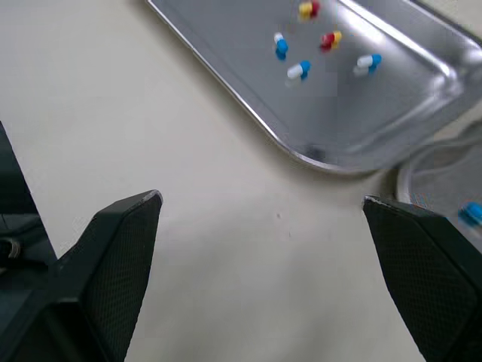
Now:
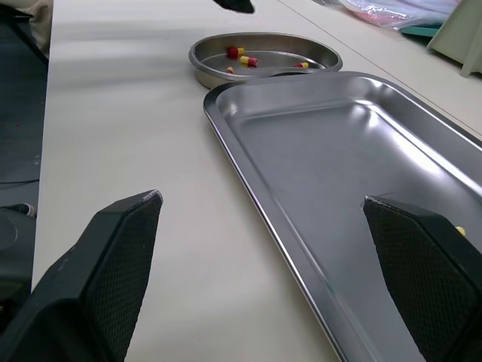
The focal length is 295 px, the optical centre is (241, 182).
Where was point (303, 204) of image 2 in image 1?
[214, 33]
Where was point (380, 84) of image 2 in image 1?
out of view
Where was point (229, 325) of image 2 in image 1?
[164, 109]
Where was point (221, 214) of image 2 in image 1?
[146, 48]
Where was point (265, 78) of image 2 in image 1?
out of view
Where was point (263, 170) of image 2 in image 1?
[177, 14]
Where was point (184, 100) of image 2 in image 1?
out of view
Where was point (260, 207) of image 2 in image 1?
[173, 27]
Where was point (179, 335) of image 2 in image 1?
[127, 118]
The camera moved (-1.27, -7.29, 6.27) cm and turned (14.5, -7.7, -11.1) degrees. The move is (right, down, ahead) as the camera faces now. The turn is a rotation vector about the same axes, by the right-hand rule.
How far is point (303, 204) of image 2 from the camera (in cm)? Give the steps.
Match in image 1: (214, 33)
Lens distortion: small
With the camera's turn undone = (214, 33) rotated by (-14.5, 7.7, 11.1) degrees = (274, 119)
Shift in y = 119 - 204 = -85 px
Pixels from centre = 119 - 182 = -63 px
Depth = (focal length × move down - pixels from centre × move ahead) / shift = (295 × (-7.29) - (-63) × 6.27) / (-85) = (-2150.55 - (-395.01)) / (-85) = -1755.54 / (-85) = 20.7 cm
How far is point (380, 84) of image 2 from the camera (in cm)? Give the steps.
Match in image 1: out of view, so can't triangulate
Estimated depth ≈ 30.8 cm
